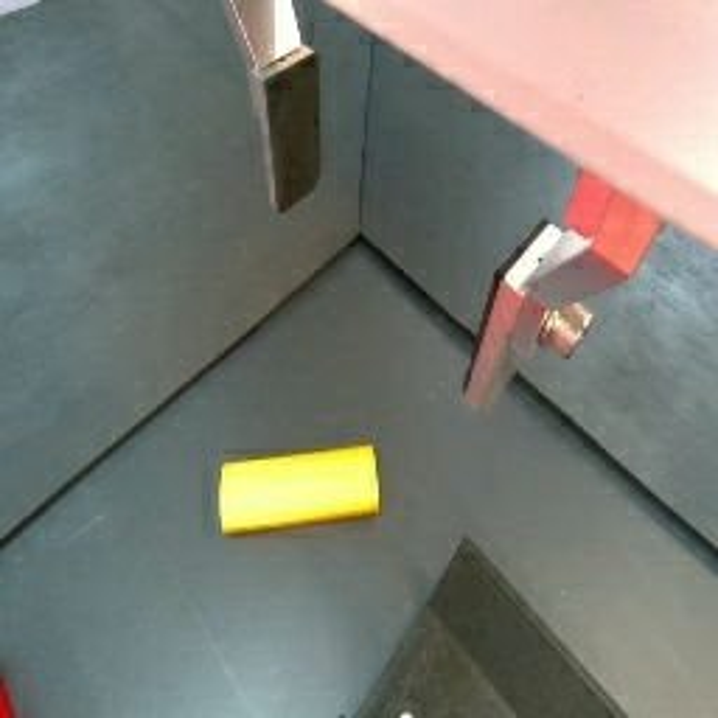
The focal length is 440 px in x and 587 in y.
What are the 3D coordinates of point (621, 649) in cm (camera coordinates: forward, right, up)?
(25.6, 16.0, -12.7)

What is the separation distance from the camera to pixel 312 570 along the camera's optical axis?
0.907 ft

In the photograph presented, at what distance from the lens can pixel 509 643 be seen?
0.23 metres

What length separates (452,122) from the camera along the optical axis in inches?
14.42

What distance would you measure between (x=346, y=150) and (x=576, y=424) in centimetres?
25.8

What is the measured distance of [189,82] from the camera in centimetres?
32.3

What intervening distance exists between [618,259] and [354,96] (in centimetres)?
35.6

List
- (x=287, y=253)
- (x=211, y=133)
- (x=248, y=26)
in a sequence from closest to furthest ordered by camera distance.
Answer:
(x=248, y=26)
(x=211, y=133)
(x=287, y=253)

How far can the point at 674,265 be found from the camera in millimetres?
288

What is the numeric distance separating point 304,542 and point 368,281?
18.4 centimetres

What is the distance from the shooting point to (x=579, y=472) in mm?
309

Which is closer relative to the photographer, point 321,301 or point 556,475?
point 556,475

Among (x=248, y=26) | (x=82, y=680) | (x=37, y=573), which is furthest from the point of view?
(x=37, y=573)

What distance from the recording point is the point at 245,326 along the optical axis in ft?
1.16

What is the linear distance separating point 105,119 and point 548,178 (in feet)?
1.04

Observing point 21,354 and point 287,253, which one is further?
point 287,253

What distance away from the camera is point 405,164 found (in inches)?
15.23

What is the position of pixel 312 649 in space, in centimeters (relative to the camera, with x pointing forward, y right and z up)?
(25.5, -2.2, -12.6)

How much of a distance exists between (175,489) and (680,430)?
0.34 meters

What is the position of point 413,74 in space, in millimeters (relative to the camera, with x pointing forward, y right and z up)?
(384, 56, 190)

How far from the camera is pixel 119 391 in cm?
30.8

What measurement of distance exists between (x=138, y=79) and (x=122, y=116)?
0.93 inches

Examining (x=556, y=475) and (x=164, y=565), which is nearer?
(x=164, y=565)
